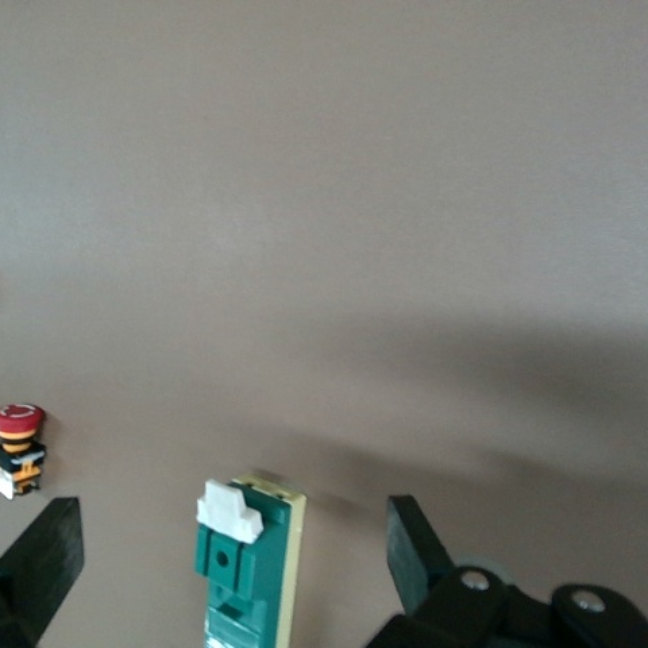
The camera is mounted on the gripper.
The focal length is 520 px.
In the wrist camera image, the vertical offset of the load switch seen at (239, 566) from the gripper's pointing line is 0.083 m down.
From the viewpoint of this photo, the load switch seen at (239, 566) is 0.281 m away.
